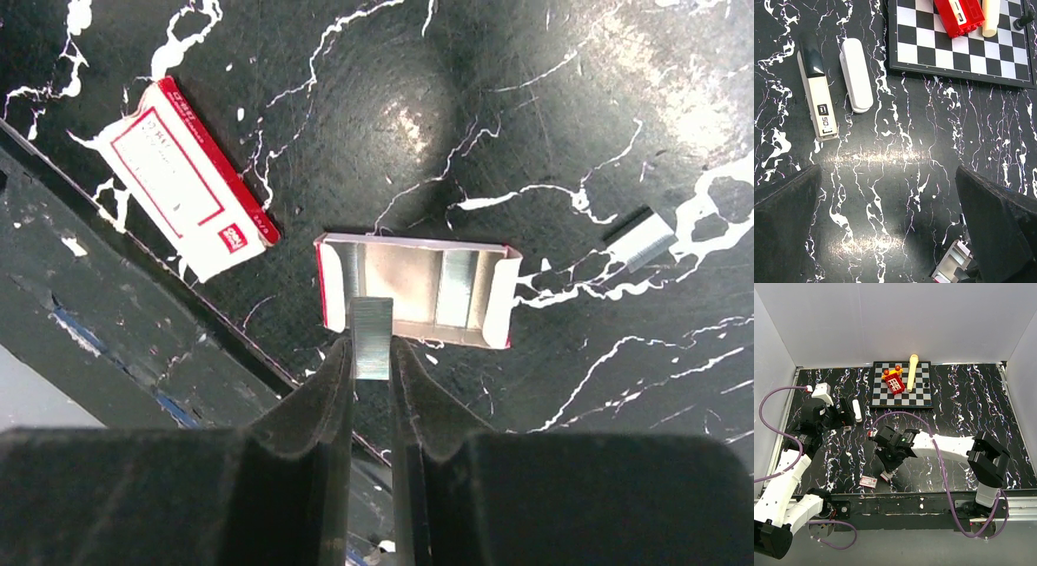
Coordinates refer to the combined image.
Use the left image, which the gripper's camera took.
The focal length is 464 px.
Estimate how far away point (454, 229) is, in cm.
16.6
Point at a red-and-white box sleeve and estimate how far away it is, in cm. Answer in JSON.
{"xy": [184, 178], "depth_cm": 16.9}
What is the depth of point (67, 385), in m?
0.27
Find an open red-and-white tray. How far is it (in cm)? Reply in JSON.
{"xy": [415, 288], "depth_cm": 18.0}
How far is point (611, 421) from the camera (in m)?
0.19
